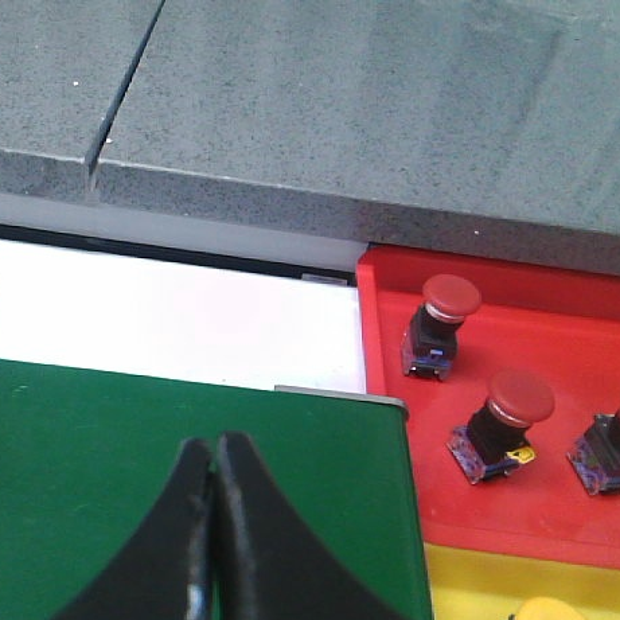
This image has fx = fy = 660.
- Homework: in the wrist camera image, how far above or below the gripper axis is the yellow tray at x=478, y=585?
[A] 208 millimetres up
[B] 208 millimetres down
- B
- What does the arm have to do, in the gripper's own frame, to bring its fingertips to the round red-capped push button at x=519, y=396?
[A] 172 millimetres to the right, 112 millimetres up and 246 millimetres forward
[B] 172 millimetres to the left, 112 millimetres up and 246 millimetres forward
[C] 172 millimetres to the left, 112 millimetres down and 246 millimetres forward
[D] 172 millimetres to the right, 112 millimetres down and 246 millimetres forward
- D
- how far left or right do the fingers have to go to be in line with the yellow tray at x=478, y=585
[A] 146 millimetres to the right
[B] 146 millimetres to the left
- A
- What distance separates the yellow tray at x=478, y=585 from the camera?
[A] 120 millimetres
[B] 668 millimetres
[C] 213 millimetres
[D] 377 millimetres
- D
